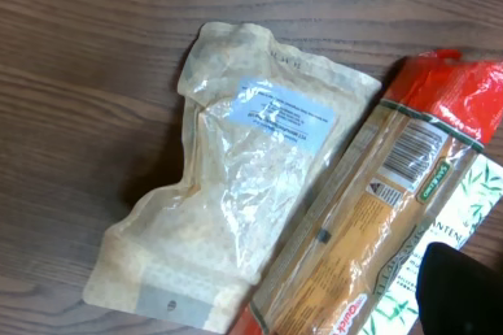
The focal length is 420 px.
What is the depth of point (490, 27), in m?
0.320
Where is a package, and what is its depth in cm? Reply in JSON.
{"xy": [275, 101], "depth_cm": 28.3}
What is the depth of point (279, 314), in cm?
29.3
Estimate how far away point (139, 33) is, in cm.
31.2
